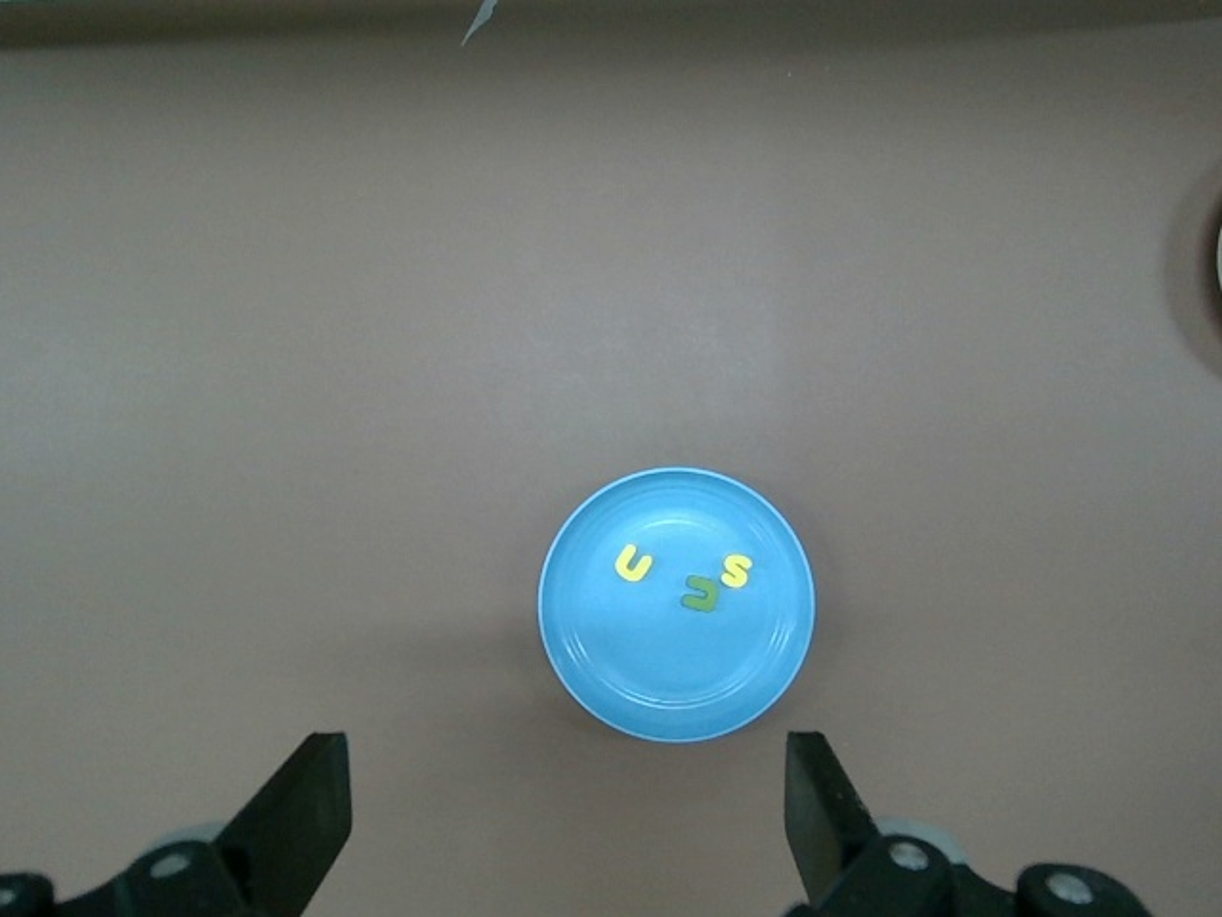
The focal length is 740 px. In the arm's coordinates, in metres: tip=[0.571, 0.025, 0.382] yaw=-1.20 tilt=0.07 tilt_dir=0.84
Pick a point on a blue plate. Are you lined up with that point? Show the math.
Blue plate: at (676, 587)
Where the gripper would land: (620, 536)
Error right in the image ≈ 0.041 m
Error up in the image ≈ -0.037 m
Image right, in the arm's axes = (cos(yaw), sin(yaw)) = (cos(-1.20), sin(-1.20)) = (0.362, -0.932)
Image up, in the arm's axes = (-sin(yaw), cos(yaw)) = (0.932, 0.362)
Move = error right × image right + error up × image up = 0.041 × (0.362, -0.932) + (-0.037) × (0.932, 0.362) = (-0.020, -0.052) m
New position = tip + move = (0.571, 0.025) + (-0.020, -0.052) = (0.551, -0.027) m
Length of the move = √((-0.020)² + (-0.052)²) = 0.056 m
Lined up (within 0.02 m)? 0.056 ≥ 0.02, so no
